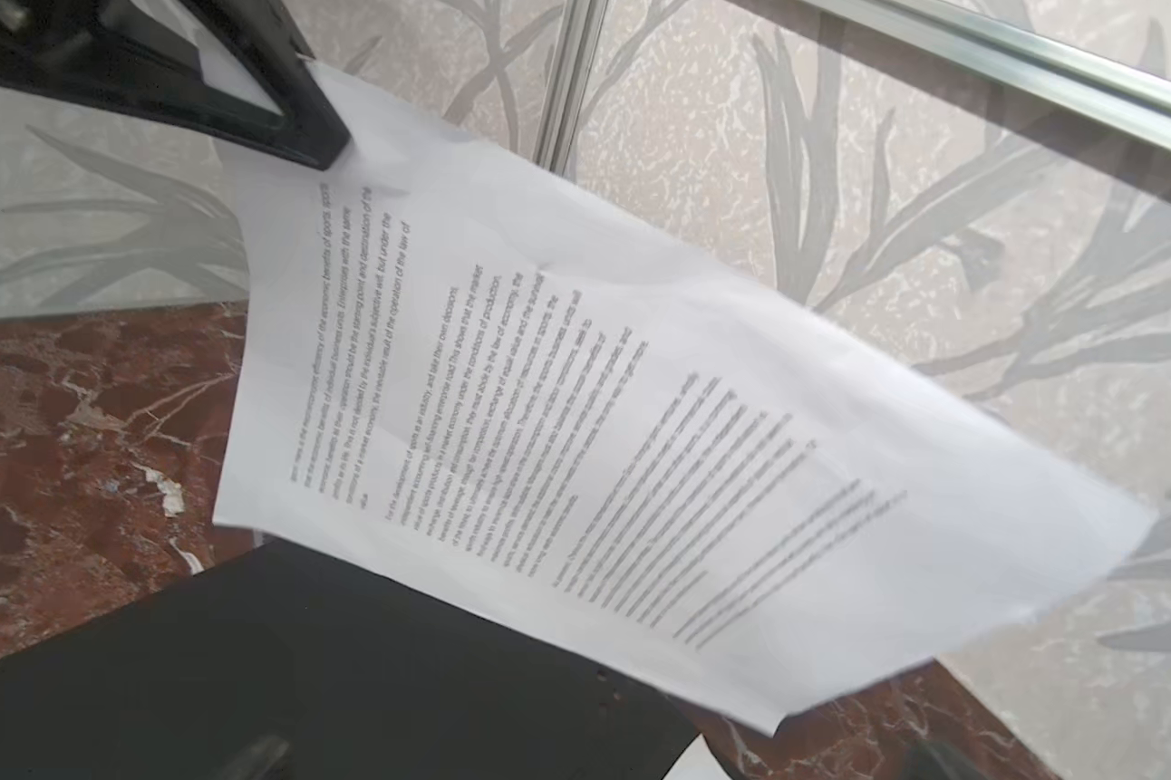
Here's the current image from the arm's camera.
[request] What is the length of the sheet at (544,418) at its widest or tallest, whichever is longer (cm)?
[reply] 25.2
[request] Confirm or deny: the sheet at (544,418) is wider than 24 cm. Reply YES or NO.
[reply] NO
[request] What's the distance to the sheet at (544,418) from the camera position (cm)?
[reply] 20.2
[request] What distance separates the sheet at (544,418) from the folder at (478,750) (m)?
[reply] 0.238
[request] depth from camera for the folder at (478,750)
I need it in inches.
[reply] 13.9
